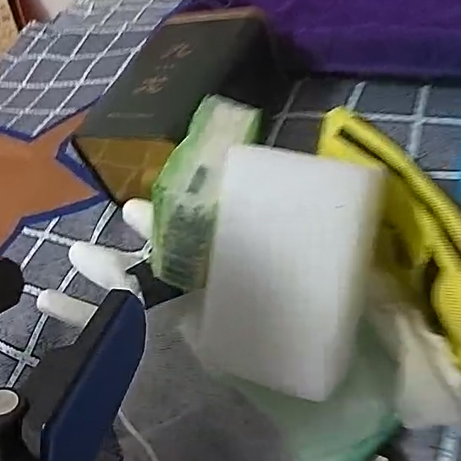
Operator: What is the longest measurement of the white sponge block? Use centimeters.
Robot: 8.0
